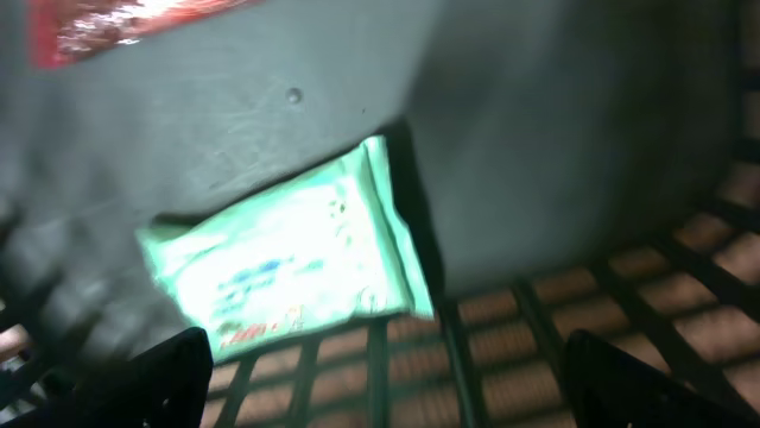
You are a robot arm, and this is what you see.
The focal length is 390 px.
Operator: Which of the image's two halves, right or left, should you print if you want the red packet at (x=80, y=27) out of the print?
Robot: right
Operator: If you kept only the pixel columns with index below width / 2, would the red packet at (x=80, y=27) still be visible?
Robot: yes
